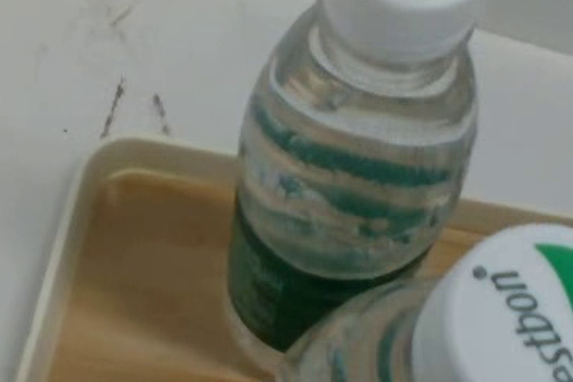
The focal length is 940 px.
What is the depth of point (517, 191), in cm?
38.9
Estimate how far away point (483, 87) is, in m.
0.406
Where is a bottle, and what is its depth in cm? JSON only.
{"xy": [361, 114], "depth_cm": 20.3}
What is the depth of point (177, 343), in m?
0.345
